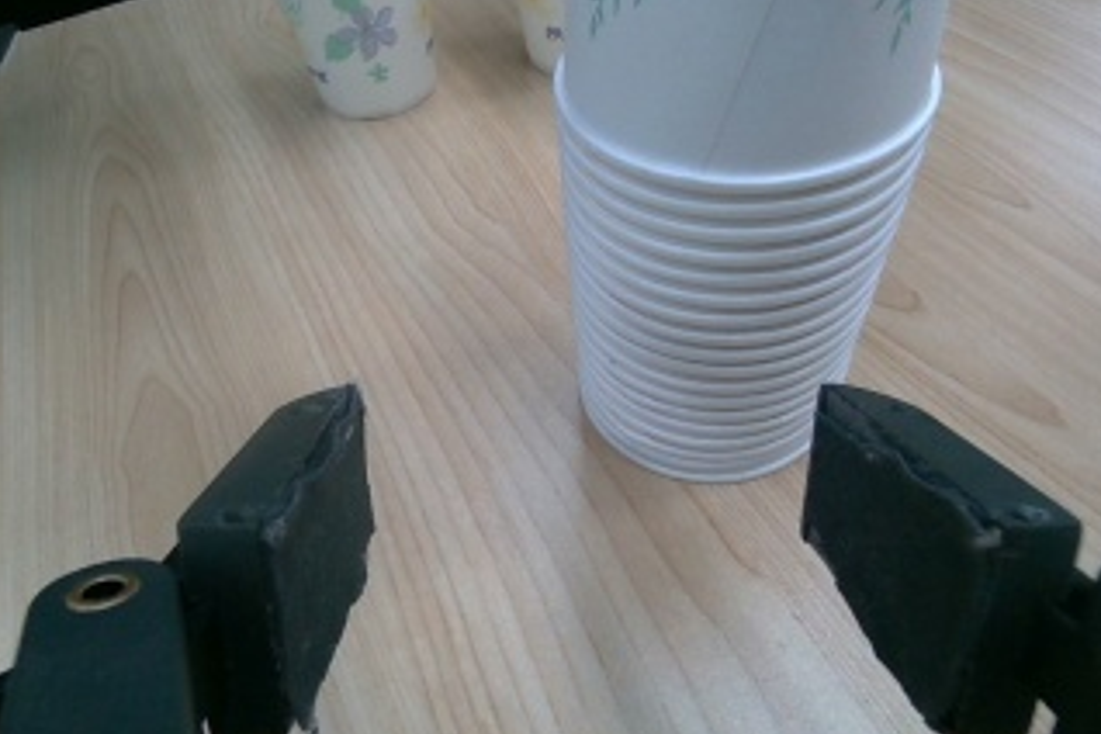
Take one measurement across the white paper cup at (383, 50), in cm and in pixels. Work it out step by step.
Real span ≈ 5.2 cm
Edge pixels: (302, 50), (431, 50)
Apparent span = 431 - 302 = 129 px
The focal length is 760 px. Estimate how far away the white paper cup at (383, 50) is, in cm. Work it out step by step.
Distance = focal length * real span / apparent span = 760 * 5.2 / 129 = 30.6 cm
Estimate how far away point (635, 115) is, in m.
0.126
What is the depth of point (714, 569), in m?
0.182
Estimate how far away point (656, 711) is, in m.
0.163
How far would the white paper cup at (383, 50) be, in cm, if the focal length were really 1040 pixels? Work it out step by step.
Distance = focal length * real span / apparent span = 1040 * 5.2 / 129 = 41.9 cm
